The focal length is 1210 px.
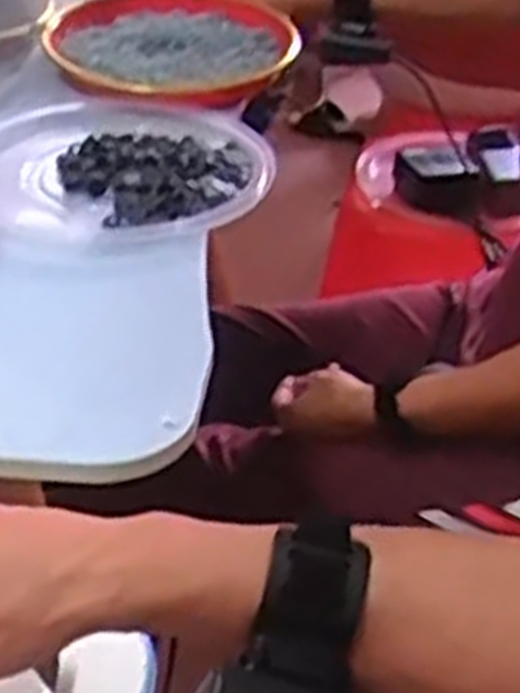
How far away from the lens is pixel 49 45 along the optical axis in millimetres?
1103

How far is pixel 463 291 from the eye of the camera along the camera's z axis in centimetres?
111.7

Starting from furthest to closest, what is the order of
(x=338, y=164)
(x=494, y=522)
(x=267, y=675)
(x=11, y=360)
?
1. (x=338, y=164)
2. (x=494, y=522)
3. (x=11, y=360)
4. (x=267, y=675)

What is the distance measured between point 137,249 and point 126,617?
0.42 metres

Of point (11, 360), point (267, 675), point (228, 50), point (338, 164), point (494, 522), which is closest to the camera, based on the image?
point (267, 675)

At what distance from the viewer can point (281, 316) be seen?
3.923 feet

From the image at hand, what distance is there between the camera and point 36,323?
29.98 inches

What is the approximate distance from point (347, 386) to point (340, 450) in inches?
2.07

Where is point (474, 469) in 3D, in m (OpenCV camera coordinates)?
(0.163, 0.094, 0.917)

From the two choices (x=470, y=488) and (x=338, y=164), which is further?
(x=338, y=164)

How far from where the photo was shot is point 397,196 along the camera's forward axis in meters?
1.43

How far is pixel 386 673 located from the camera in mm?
435

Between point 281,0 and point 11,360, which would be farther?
point 281,0

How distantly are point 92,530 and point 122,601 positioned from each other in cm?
3.7

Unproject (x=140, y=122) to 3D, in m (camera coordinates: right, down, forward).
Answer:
(-0.097, -0.185, 1.009)

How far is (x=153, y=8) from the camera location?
1.20 meters

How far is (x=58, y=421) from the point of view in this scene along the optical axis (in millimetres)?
671

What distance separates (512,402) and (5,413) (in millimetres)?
381

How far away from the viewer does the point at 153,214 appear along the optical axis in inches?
33.95

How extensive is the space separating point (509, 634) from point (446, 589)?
0.089 ft

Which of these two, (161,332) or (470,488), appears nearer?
(161,332)

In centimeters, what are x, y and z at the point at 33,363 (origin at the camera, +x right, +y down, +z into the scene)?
(-13.3, 1.0, 72.4)

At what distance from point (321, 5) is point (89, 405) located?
2.333 feet
